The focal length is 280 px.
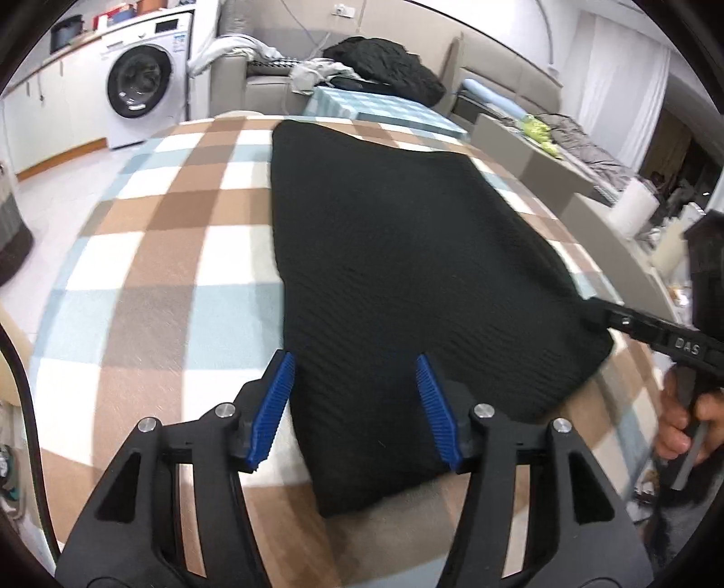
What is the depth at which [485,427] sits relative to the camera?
0.227 ft

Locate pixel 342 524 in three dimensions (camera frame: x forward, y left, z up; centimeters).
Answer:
(10.8, 0.5, -12.4)

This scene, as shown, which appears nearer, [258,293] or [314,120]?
[258,293]

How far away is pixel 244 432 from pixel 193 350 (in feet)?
0.357

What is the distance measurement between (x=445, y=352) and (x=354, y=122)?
52.7cm

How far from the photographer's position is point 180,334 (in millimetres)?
161

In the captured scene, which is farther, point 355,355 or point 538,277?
point 538,277

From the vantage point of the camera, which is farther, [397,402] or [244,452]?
[397,402]

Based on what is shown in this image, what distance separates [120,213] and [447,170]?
1.396 ft

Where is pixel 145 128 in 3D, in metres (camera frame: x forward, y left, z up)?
(1.427, 1.556, 1.199)

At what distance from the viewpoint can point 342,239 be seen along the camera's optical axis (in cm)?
22.3

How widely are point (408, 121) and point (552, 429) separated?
1360 mm

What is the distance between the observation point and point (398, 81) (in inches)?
60.34

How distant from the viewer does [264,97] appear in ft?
4.773

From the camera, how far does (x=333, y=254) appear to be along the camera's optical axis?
0.211 metres

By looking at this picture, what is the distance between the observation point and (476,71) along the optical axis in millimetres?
2264

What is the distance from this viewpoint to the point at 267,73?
144.2 cm

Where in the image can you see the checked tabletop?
(172, 253)
